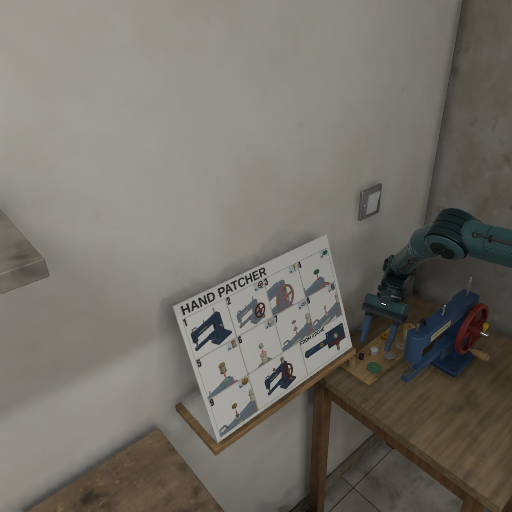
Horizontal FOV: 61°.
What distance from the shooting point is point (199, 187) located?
2.609 ft

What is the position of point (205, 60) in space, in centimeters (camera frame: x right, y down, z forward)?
(-8.3, -32.1, 71.1)

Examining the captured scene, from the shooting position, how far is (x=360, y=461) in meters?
1.810

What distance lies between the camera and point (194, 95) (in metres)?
0.721

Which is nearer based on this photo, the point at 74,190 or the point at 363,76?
the point at 74,190

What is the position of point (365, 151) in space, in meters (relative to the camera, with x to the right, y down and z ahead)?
(0.274, -0.261, 1.084)

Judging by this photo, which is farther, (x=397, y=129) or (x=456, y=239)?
(x=397, y=129)

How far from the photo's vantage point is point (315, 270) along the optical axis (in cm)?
101.1

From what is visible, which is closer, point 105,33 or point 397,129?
point 105,33

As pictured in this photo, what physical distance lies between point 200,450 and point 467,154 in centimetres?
109.1

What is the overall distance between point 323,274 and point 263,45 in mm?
512

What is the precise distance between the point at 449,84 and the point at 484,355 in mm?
754

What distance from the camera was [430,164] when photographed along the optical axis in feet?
4.338

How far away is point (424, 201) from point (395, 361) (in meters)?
0.516

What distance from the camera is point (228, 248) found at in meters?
0.898

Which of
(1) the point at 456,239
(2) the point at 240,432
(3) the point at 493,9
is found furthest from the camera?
(3) the point at 493,9

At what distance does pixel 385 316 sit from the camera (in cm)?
114.2

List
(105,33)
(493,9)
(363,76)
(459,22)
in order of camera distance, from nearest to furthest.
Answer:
(105,33)
(363,76)
(493,9)
(459,22)

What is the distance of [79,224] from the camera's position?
2.208ft

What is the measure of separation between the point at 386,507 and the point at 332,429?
405 mm

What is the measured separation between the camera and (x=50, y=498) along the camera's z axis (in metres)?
0.808

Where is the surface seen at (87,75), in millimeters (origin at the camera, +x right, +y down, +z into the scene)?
(-234, -251, 603)

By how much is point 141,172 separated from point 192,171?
0.099 meters
